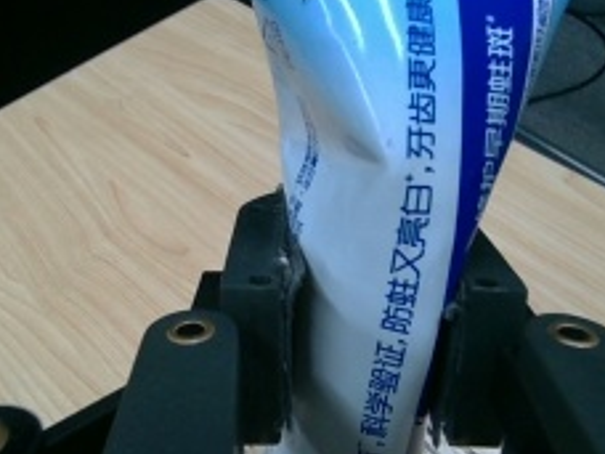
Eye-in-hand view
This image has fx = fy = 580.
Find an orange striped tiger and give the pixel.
Orange striped tiger not visible.
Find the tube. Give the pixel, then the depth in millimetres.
(x=391, y=171), 70 mm
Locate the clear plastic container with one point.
Clear plastic container not visible.
